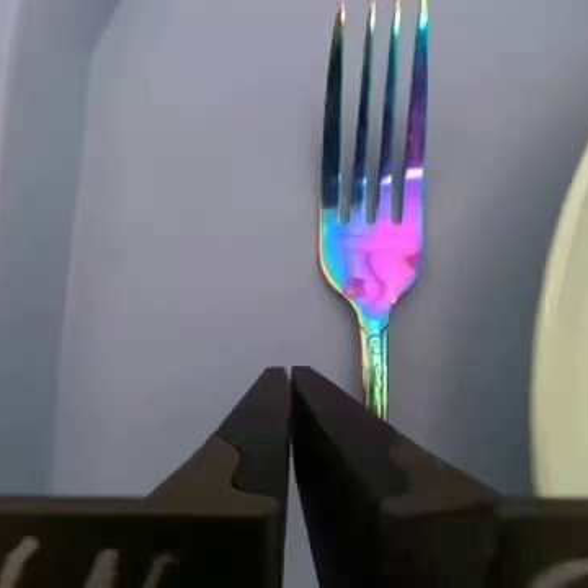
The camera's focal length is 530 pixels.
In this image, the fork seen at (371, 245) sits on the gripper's right.
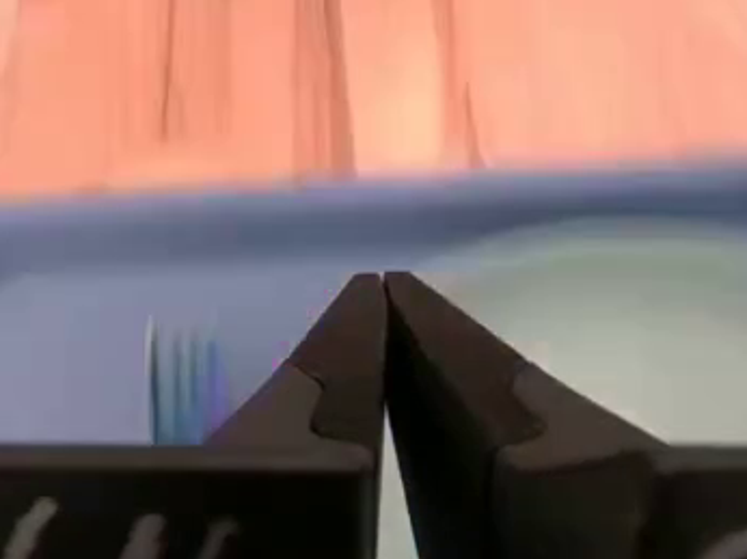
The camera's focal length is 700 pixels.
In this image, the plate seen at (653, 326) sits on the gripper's right.
